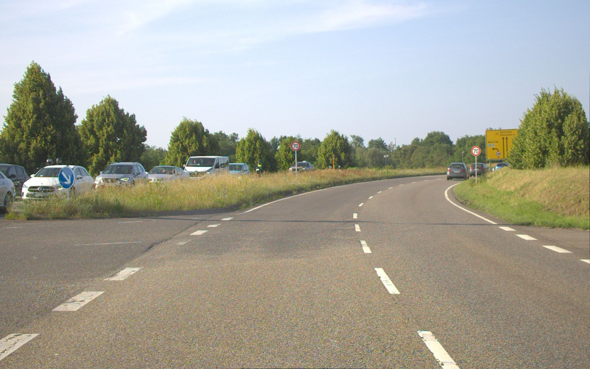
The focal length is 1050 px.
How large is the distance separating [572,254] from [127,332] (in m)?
11.2

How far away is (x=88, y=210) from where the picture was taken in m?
28.0

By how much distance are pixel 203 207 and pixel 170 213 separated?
196cm

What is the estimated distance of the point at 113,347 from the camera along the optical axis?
880cm

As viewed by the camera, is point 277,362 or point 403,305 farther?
point 403,305

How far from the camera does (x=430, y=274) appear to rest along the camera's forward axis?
14.9 metres

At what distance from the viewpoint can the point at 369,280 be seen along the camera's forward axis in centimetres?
1394

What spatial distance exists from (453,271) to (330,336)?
613 centimetres

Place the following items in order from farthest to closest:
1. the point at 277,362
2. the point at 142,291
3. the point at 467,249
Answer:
the point at 467,249 → the point at 142,291 → the point at 277,362

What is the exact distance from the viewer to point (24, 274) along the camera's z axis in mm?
14297

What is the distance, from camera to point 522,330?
9990 mm

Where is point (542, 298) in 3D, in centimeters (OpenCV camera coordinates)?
(294, 138, 1239)

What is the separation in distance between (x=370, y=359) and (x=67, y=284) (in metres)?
5.86

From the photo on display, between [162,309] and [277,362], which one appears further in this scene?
[162,309]

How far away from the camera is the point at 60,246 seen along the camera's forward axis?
1900 centimetres

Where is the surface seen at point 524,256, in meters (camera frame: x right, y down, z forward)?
(3.99, 1.30, 18.17)

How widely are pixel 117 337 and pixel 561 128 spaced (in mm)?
54840

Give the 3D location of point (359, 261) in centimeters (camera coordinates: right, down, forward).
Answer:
(106, 127, 1676)

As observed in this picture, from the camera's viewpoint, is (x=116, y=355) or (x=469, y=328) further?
(x=469, y=328)

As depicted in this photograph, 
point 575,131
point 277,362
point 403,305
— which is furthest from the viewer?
point 575,131

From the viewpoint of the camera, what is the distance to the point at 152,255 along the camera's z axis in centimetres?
1745

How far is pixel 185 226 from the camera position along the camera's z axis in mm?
25313

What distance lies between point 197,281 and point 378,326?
4040mm
